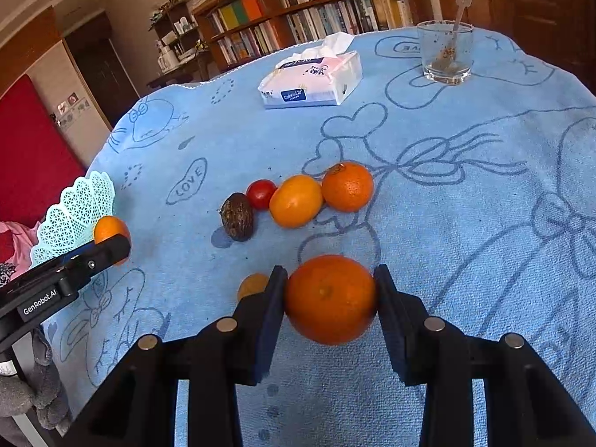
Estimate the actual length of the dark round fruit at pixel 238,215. About 3.9 cm.
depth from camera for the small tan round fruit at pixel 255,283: About 16.5 cm.
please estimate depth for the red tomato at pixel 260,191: About 22.7 cm.
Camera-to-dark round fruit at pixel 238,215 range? About 20.5 cm.
